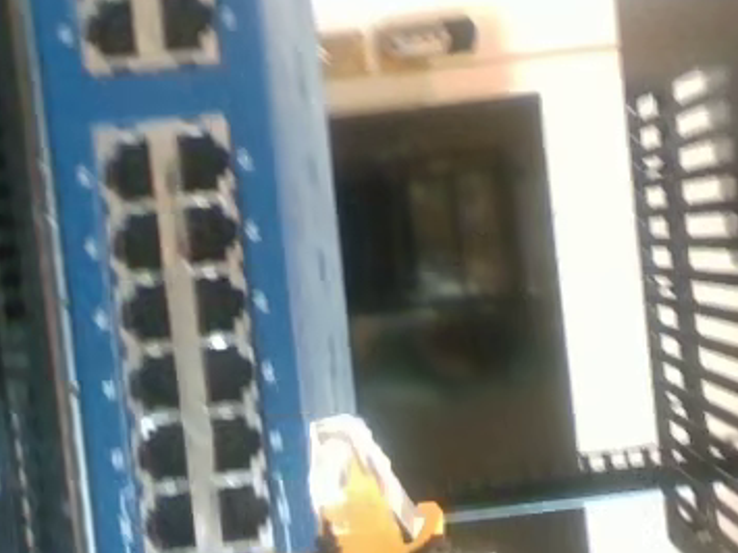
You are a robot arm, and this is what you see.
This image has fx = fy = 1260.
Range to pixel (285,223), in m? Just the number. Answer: 0.252
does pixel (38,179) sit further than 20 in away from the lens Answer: No.
